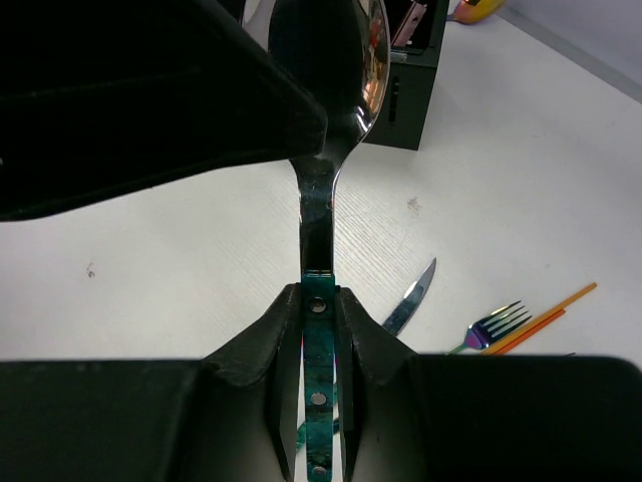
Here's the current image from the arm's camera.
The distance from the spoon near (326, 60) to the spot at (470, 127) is 36.4 centimeters.
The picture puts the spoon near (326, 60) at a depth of 11.7 centimeters.
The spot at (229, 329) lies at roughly 39.2 centimeters from the camera.
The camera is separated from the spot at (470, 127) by 43.4 centimeters.
